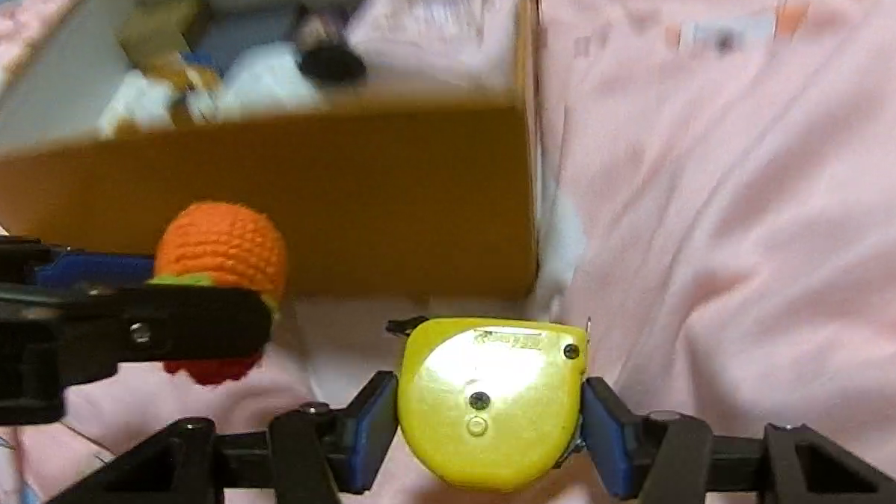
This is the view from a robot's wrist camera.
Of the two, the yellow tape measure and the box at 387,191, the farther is the box.
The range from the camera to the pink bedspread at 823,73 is 6.8 inches.
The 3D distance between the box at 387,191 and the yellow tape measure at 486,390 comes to 3.8 inches.
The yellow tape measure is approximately 1.6 inches in width.
